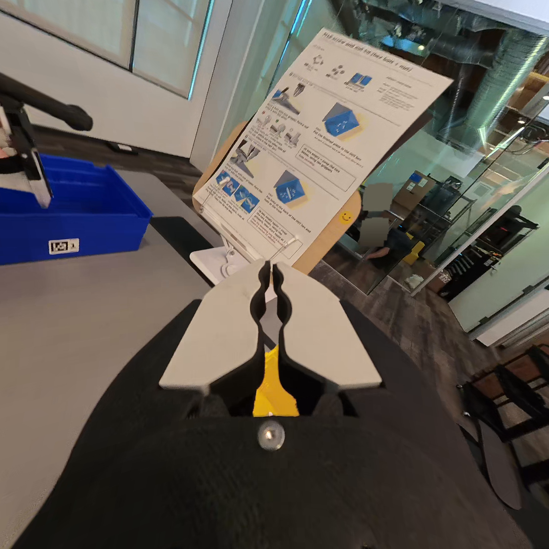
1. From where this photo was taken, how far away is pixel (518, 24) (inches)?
approximately 67in
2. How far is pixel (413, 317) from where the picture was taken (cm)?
approximately 295cm
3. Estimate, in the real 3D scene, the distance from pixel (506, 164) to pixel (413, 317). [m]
approximately 2.44m
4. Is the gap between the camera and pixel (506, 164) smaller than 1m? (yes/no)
no
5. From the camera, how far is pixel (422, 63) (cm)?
approximately 410cm
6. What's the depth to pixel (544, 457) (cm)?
approximately 192cm
